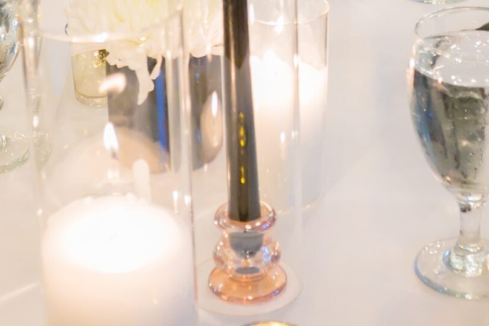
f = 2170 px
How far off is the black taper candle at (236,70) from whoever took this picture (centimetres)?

The black taper candle at (236,70) sits about 133.0 centimetres away.

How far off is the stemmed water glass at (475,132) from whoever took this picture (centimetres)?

The stemmed water glass at (475,132) sits about 137.5 centimetres away.

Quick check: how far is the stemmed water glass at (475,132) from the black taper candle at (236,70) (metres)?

Looks like 0.164 metres.

